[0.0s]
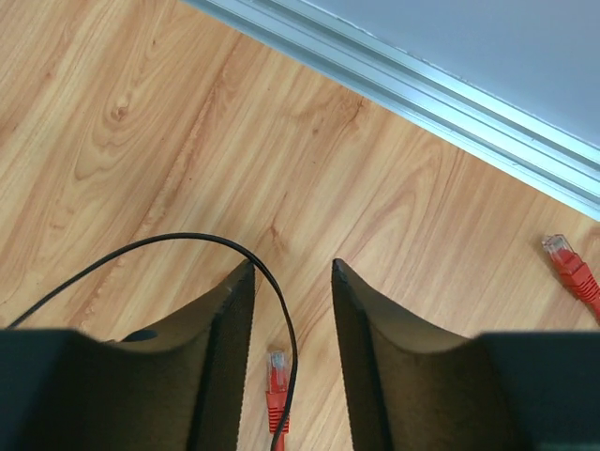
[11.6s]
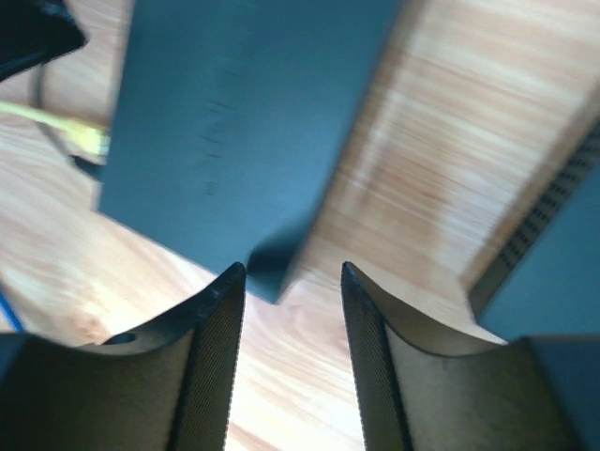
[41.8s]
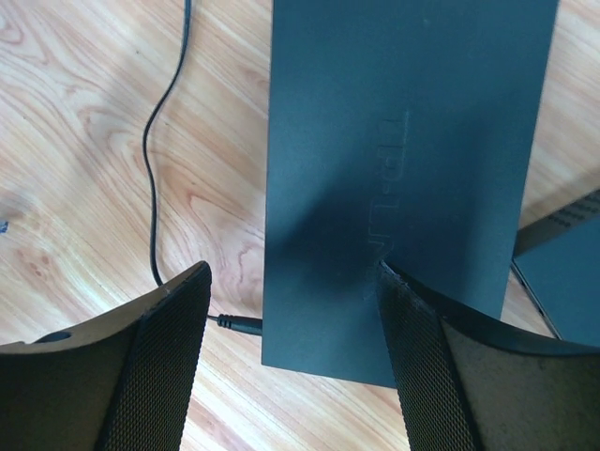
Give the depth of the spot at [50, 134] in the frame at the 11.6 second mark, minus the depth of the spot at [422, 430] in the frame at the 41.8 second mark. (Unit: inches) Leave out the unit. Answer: 4.0
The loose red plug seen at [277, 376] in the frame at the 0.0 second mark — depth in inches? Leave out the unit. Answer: 8.2
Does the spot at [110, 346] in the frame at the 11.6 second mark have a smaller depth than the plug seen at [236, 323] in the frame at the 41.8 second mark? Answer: yep
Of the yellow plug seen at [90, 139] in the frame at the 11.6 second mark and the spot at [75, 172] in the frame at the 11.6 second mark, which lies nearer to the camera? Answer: yellow plug seen at [90, 139] in the frame at the 11.6 second mark
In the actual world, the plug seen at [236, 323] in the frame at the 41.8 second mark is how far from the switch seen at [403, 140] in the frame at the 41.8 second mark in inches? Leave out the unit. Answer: 4.6
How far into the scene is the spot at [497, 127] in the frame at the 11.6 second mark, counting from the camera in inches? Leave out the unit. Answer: 5.3
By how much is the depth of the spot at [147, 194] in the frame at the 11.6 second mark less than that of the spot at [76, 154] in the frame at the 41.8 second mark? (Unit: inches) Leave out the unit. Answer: 1.6
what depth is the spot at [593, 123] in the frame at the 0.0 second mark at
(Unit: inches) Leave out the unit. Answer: 8.7
